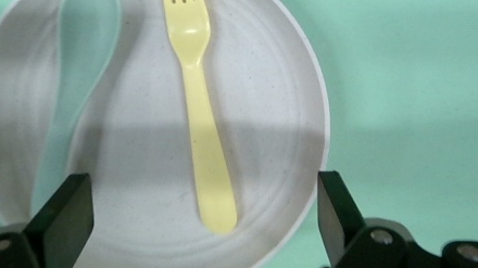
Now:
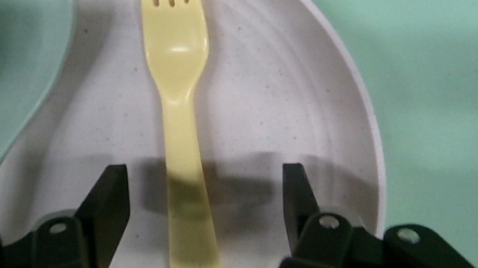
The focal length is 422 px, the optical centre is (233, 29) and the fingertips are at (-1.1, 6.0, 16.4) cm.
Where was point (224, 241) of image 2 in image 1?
[230, 160]
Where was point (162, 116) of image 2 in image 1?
[182, 76]
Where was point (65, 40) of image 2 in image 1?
[116, 31]
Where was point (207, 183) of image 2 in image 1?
[215, 121]
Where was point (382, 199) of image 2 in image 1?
[327, 124]
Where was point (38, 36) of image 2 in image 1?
[98, 29]
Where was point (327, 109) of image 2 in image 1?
[292, 65]
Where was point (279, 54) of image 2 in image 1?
[258, 30]
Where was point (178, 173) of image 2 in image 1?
[195, 113]
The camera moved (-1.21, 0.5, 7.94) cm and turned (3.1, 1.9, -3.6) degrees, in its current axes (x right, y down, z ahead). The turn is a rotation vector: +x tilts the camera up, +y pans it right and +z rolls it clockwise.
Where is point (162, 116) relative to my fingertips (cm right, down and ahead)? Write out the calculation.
Same point in image 1: (182, 76)
Lens distortion: small
With the camera's turn undone = (182, 76) rotated by (-3.1, -1.9, 3.6) degrees = (164, 96)
Shift in y = 96 - 116 = -20 px
Pixels from centre = 96 - 29 = 67 px
Depth = (focal length × move down - pixels from centre × move ahead) / shift = (422 × 0.5 - 67 × 7.94) / (-20) = (211 - 531.98) / (-20) = -320.98 / (-20) = 16.0 cm
Right of the camera = (x - centre x) × depth / focal length = (162 - 233) × 16.0 / 422 = -2.7 cm
Down from the camera = (y - centre y) × depth / focal length = (116 - 29) × 16.0 / 422 = 3.3 cm
From the fingertips = (right, down, depth) - fingertips = (-2.7, 3.3, 16.0) - (-1.1, 6.0, 16.4) = (-1.6, -2.7, -0.4) cm
Would closing now pinch that exact spot? no
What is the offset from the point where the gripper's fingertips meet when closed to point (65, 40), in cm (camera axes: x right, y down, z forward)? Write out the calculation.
Same point in image 1: (116, 31)
Lens distortion: small
With the camera's turn undone = (116, 31) rotated by (-3.1, -1.9, 3.6) degrees = (100, 46)
Shift in x = 100 - 65 = 35 px
Pixels from centre = 100 - 233 = -133 px
Depth = (focal length × move right - pixels from centre × move ahead) / shift = (422 × (-1.21) - (-133) × 7.94) / 35 = (-510.62 - (-1056.02)) / 35 = 545.4 / 35 = 15.6 cm
Right of the camera = (x - centre x) × depth / focal length = (65 - 233) × 15.6 / 422 = -6.2 cm
Down from the camera = (y - centre y) × depth / focal length = (40 - 29) × 15.6 / 422 = 0.4 cm
From the fingertips = (right, down, depth) - fingertips = (-6.2, 0.4, 15.6) - (-1.1, 6.0, 16.4) = (-5.1, -5.6, -0.8) cm
Would closing now pinch that exact spot? no
